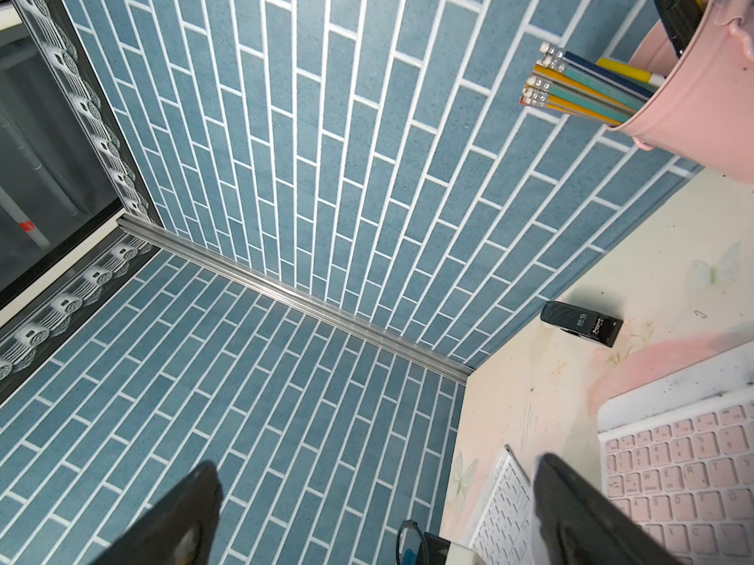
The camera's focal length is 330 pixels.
Q1. Wrist camera view: which way, up or down, to aim the gripper at the thin white keyboard located at <721, 472>?
A1. down

Q2. How much does the wrist need to advance for the fingertips to be even with the thin white keyboard located at <721, 472> in cm? Just the number.
A2. 7.4

Q3. For alignment with the thin white keyboard located at <721, 472>, is a left correction of the hand required?
A3. No.

